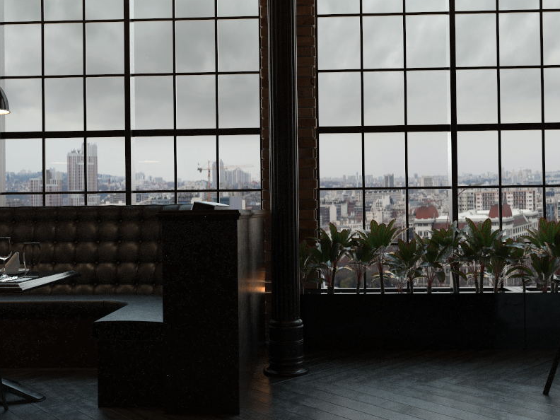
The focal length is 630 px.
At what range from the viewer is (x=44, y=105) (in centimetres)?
582

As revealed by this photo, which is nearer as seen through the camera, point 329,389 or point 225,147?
point 329,389

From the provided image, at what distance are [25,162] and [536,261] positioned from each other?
15.1ft

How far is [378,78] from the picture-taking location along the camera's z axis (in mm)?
5666

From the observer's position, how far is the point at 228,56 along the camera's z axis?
5738 millimetres

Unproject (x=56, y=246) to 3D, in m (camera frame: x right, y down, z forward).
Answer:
(-1.83, 0.30, 5.19)

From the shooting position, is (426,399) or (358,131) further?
(358,131)

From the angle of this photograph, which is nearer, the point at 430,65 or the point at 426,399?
the point at 426,399

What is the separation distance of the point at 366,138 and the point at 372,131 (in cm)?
8

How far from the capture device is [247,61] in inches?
226

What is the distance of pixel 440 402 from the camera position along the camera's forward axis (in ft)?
12.1

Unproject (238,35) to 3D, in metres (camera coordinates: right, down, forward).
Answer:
(-0.38, -1.60, 5.73)

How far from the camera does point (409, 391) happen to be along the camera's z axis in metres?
3.93

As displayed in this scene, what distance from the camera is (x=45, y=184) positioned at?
5.83 metres

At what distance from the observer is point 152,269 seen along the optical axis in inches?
199

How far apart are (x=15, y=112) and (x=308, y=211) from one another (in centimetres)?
288

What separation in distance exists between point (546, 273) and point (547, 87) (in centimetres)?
174

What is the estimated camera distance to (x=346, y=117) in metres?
5.68

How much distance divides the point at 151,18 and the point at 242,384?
3.59 m

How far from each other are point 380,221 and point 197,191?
168 cm

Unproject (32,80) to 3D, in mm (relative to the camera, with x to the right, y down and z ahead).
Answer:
(-2287, -1202, 5837)
